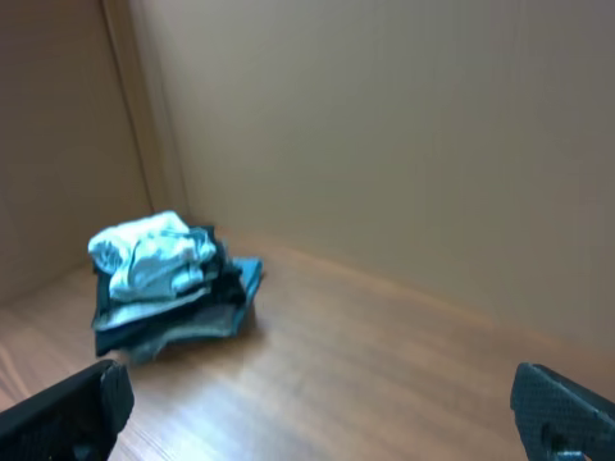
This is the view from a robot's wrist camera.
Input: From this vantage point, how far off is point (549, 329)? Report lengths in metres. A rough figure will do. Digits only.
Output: 0.69
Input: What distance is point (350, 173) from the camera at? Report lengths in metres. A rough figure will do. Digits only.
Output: 0.81
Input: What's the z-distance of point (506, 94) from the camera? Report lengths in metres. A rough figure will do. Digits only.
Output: 0.58
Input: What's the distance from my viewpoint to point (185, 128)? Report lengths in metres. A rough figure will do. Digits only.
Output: 1.08
